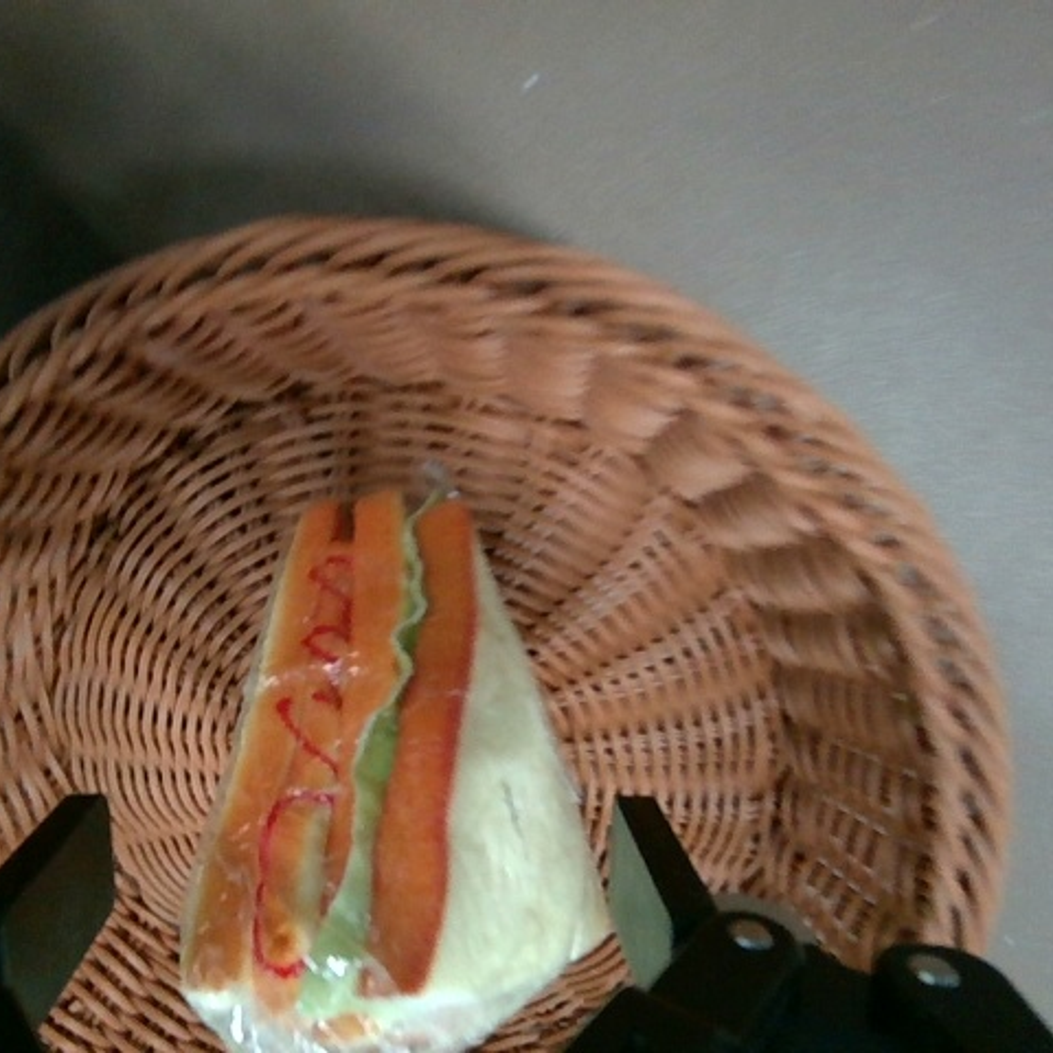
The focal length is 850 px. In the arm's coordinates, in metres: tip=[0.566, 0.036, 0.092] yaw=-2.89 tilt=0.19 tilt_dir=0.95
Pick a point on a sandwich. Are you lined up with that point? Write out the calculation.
Sandwich: pixel (385, 771)
Where the gripper would land: (368, 810)
Gap right in the picture ≈ 0.006 m
Gap up in the picture ≈ 0.015 m
Picture right, in the arm's axes = (cos(yaw), sin(yaw)) = (cos(-2.89), sin(-2.89)) = (-0.969, -0.249)
Picture up, in the arm's axes = (-sin(yaw), cos(yaw)) = (0.249, -0.969)
Move = gap right × picture right + gap up × picture up = 0.006 × (-0.969, -0.249) + 0.015 × (0.249, -0.969) = (-0.002, -0.016) m
Goal = tip + move = (0.566, 0.036) + (-0.002, -0.016) = (0.564, 0.020) m
Length of the move = √((-0.002)² + (-0.016)²) = 0.016 m
Lined up (within 0.02 m)? 0.016 < 0.02, so yes
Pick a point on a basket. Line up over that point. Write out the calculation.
Basket: pixel (755, 549)
Where the gripper would land: (368, 810)
Gap right in the picture ≈ 0.083 m
Gap up in the picture ≈ 0.034 m
Picture right, in the arm's axes = (cos(yaw), sin(yaw)) = (cos(-2.89), sin(-2.89)) = (-0.969, -0.249)
Picture up, in the arm's axes = (-sin(yaw), cos(yaw)) = (0.249, -0.969)
Move = gap right × picture right + gap up × picture up = 0.083 × (-0.969, -0.249) + 0.034 × (0.249, -0.969) = (-0.072, -0.054) m
Goal = tip + move = (0.566, 0.036) + (-0.072, -0.054) = (0.494, -0.018) m
Length of the move = √((-0.072)² + (-0.054)²) = 0.090 m
Lined up before moving (within 0.02 m)? 0.090 ≥ 0.02, so no
